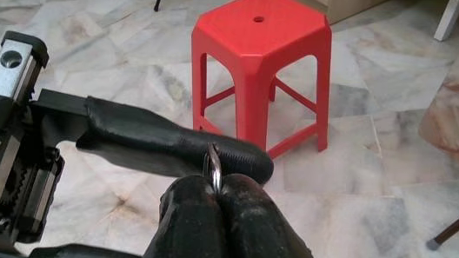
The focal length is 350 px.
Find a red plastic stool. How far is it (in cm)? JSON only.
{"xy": [262, 31], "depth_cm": 80.9}
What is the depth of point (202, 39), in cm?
86.5
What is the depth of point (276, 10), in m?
0.86
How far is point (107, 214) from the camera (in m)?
1.04
